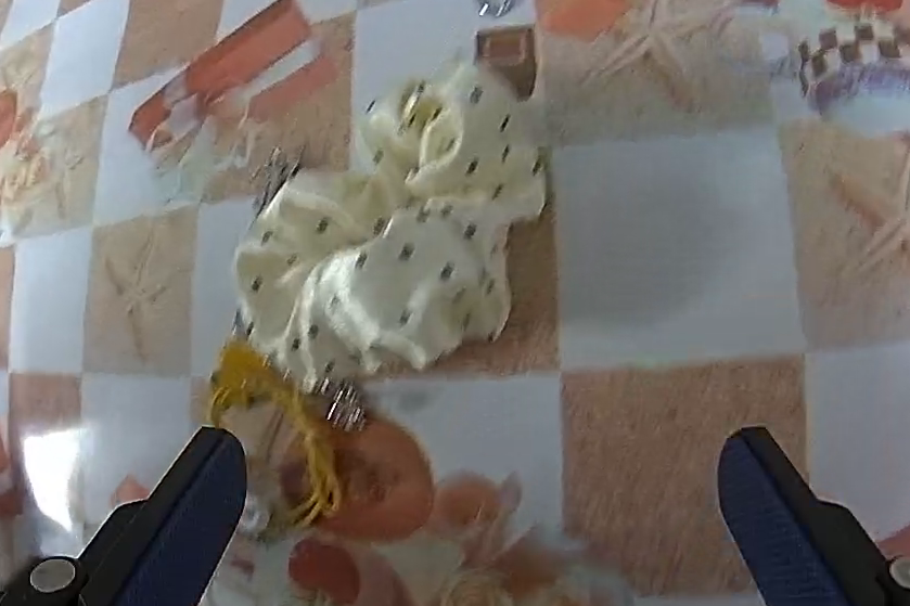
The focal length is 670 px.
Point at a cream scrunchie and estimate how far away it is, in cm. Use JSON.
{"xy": [361, 274], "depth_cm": 15.7}
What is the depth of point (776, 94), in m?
0.173
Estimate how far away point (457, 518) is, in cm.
18.1
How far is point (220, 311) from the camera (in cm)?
22.1
